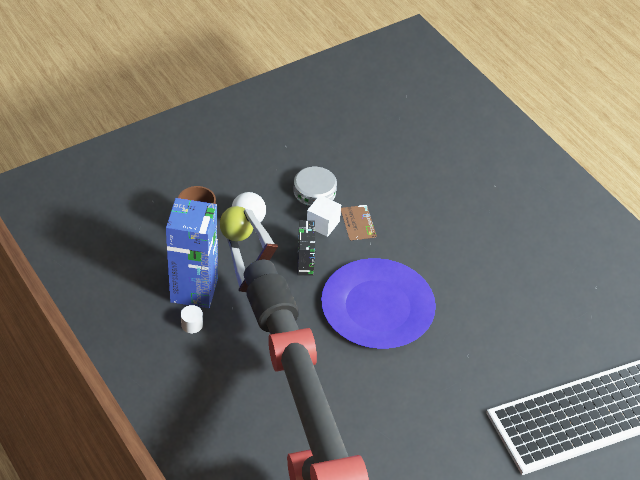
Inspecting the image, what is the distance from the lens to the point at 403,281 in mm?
2250

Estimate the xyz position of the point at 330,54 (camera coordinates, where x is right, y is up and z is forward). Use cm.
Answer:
(2.3, 41.4, 268.0)

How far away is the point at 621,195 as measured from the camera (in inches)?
133.24

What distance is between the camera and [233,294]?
2.219m

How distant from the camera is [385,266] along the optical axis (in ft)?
7.439

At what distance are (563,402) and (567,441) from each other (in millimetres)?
78

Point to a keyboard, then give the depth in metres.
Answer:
(570, 418), 2.061 metres

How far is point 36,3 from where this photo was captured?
12.463 feet

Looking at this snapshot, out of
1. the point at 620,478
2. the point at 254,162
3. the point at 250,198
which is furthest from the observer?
the point at 254,162

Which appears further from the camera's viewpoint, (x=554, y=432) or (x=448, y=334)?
(x=448, y=334)

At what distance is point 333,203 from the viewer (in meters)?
2.318

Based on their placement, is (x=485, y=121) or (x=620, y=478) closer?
(x=620, y=478)

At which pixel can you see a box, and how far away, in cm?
[192, 252], 208.2 cm

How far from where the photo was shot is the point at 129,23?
12.334ft

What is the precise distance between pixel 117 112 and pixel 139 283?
1.371 m

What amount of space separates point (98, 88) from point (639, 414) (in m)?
2.052

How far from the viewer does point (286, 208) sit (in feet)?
7.767

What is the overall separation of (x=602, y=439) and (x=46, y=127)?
199.4cm

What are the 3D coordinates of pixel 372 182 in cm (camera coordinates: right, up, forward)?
(10.6, 11.6, 242.7)
